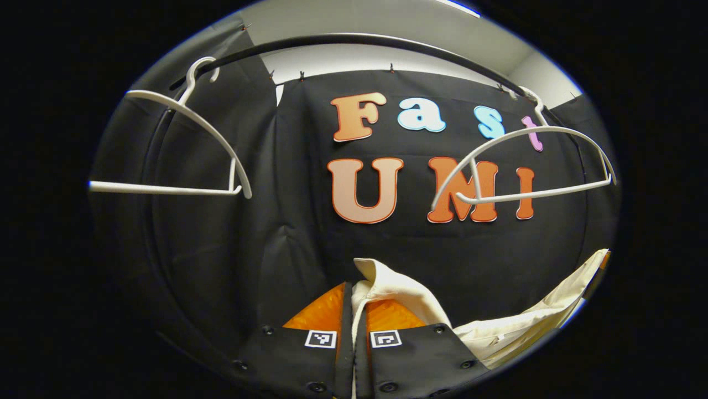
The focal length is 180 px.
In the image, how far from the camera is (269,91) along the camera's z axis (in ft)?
2.539

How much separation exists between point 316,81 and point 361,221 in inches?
41.15

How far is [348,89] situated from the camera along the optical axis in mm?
841

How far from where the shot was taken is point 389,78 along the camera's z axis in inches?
31.53

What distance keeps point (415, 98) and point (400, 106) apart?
0.393 feet

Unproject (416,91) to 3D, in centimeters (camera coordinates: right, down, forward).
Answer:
(36.0, -70.8, 76.4)

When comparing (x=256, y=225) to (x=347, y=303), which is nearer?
(x=347, y=303)

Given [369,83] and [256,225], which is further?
[369,83]

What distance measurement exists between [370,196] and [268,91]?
92.8 centimetres

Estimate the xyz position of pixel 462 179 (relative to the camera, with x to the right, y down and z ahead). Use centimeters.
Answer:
(46.7, -10.8, 64.7)

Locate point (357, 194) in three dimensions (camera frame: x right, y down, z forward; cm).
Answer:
(2.2, -4.0, 78.9)

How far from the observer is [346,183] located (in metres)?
0.782

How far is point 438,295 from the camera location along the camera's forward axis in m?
0.709

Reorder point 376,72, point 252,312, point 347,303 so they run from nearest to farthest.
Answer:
point 347,303, point 252,312, point 376,72

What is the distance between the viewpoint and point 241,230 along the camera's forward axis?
0.564 metres

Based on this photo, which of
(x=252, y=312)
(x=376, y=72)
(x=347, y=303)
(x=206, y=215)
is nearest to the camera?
(x=347, y=303)

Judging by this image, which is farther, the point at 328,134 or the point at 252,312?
the point at 328,134

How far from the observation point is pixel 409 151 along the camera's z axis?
0.727 m

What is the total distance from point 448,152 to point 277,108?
997 millimetres

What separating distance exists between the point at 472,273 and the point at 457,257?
0.153m

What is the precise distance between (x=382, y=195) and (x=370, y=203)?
7.2cm

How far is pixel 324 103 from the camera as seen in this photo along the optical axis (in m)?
0.845

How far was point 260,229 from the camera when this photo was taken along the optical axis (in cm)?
66.7
